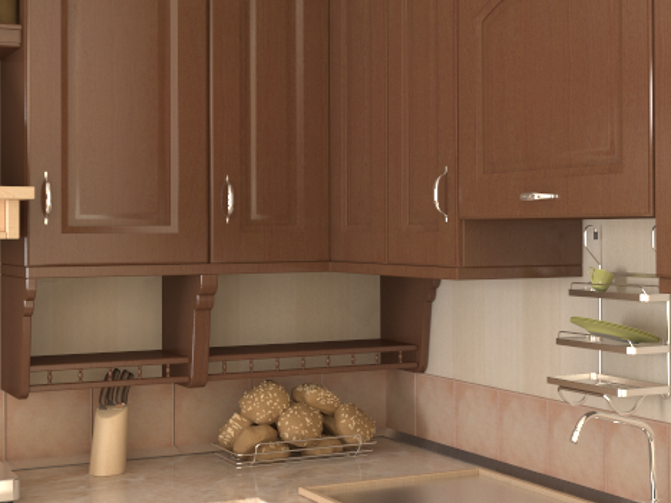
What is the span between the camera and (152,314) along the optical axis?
318cm

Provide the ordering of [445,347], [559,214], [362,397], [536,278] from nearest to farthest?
[559,214] < [536,278] < [445,347] < [362,397]

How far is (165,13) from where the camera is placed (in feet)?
9.45

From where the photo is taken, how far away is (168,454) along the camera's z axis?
125 inches

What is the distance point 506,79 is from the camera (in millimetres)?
2334

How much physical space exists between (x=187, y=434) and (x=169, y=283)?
1.29 feet

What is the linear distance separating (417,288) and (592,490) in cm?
83

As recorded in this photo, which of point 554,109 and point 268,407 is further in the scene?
point 268,407

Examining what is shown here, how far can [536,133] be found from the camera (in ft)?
7.37

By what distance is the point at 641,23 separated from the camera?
6.45ft

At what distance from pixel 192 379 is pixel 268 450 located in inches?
10.0

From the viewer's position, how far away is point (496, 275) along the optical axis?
8.33 feet

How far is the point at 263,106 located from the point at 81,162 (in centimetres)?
44

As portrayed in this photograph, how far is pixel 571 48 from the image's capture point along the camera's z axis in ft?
7.04

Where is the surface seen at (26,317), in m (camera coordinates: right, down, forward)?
(-0.66, 0.14, 2.80)

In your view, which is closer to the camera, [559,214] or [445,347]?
[559,214]

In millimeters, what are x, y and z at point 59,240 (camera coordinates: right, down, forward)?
(-591, -26, 2782)

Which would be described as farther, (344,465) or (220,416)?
(220,416)

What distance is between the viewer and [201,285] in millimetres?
2917

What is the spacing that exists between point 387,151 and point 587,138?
74cm

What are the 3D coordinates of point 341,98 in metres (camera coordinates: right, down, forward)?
(0.02, -0.36, 2.98)

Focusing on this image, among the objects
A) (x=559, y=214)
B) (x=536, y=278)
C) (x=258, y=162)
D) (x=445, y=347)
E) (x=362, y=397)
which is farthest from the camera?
(x=362, y=397)

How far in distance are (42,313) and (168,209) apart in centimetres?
44
